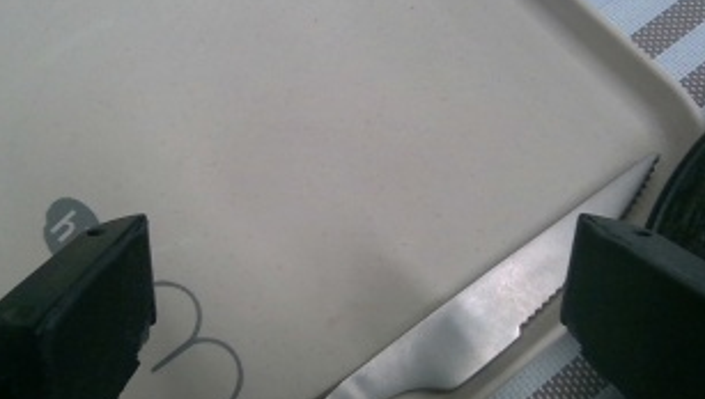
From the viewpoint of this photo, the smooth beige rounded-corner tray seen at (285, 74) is 180 mm away.
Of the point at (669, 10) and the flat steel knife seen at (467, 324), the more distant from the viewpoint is the point at (669, 10).
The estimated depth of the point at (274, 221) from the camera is 165 mm.
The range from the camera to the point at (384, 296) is 159 mm.
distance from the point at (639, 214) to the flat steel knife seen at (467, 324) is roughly 65 mm
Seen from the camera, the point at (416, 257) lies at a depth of 163 mm.
